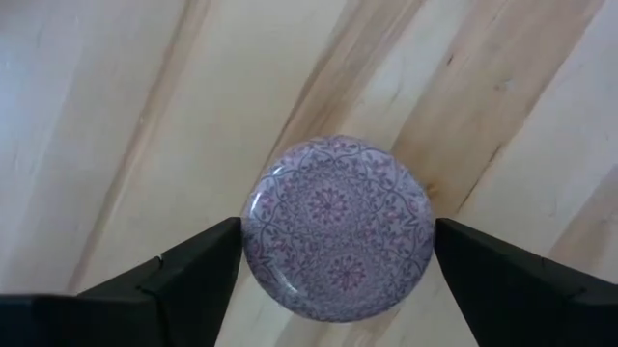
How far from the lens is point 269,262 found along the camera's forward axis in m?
0.098

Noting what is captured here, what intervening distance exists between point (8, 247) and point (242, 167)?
108mm

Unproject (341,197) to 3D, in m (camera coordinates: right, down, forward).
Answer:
(0.009, 0.006, 0.093)

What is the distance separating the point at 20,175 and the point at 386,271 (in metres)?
0.150

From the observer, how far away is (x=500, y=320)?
75 mm

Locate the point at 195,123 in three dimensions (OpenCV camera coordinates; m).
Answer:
(-0.047, -0.022, 0.127)

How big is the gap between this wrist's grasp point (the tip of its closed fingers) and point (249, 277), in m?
0.055

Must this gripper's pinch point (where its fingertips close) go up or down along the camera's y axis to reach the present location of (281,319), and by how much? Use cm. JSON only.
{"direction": "down", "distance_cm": 4.7}

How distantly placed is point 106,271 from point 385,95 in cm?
14.3

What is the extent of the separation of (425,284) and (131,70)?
0.156 meters

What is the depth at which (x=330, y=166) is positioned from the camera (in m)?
0.092

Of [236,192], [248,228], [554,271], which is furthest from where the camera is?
[236,192]

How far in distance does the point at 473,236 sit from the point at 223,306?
74 mm

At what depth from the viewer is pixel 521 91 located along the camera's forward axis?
0.424ft

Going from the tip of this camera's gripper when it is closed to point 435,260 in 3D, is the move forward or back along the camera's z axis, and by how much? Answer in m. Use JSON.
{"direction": "forward", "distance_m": 0.033}

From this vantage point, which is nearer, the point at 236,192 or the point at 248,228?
the point at 248,228

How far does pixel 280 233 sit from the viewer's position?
0.095 metres

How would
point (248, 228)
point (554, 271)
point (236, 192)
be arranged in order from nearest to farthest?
point (554, 271)
point (248, 228)
point (236, 192)

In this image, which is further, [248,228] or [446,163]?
[446,163]

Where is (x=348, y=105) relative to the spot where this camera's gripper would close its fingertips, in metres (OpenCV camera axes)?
(0.005, -0.048, 0.018)

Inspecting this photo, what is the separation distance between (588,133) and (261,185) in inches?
5.59

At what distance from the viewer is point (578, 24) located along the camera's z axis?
0.125 meters

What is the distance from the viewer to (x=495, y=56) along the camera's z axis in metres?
0.126

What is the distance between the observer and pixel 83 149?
0.127 meters

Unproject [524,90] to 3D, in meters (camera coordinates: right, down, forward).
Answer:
(0.089, -0.036, 0.129)

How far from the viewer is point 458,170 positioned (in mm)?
135

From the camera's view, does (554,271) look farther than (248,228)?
No
